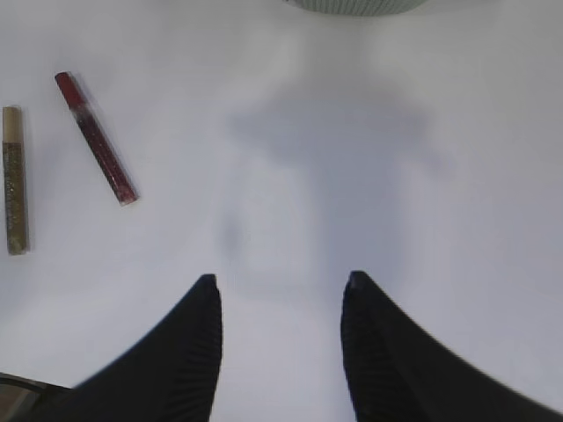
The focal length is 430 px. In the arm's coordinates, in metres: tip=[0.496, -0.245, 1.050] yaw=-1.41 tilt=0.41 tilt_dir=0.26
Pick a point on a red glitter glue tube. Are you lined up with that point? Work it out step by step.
Red glitter glue tube: at (116, 176)
Going straight down, the gripper lands at: (285, 217)
Gap right in the image ≈ -0.145 m
Gap up in the image ≈ 0.036 m
Image right, in the arm's axes = (cos(yaw), sin(yaw)) = (cos(-1.41), sin(-1.41)) = (0.160, -0.987)
Image up, in the arm's axes = (-sin(yaw), cos(yaw)) = (0.987, 0.160)
Move = gap right × image right + gap up × image up = -0.145 × (0.160, -0.987) + 0.036 × (0.987, 0.160) = (0.012, 0.149) m
Target = tip + move = (0.496, -0.245) + (0.012, 0.149) = (0.508, -0.096) m
Length of the move = √(0.012² + 0.149²) = 0.149 m
Lined up (within 0.02 m)? 0.149 ≥ 0.02, so no
